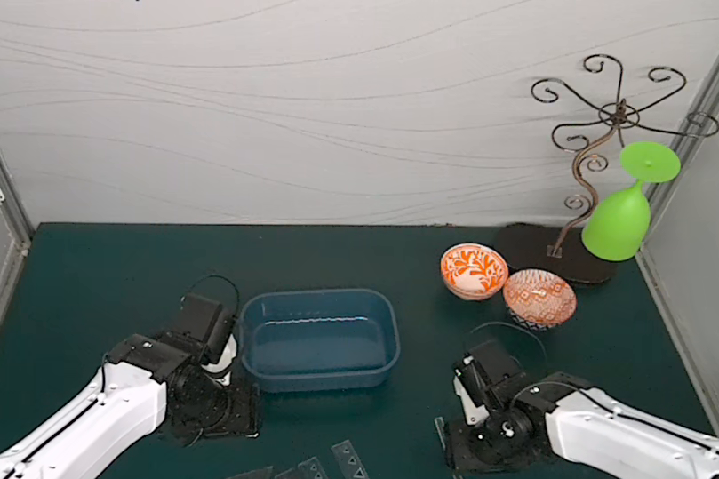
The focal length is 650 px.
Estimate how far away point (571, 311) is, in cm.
105.4
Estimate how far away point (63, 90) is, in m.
1.027
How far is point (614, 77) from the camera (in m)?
0.980
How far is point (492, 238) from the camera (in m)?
1.205
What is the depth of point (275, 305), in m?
1.048
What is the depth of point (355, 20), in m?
0.949
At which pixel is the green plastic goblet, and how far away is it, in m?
(614, 230), 0.921 m
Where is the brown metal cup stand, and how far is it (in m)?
(558, 250), 1.169 m
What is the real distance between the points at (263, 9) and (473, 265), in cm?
54.9
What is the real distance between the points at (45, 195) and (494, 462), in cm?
91.1
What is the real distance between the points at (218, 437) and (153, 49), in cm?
59.6
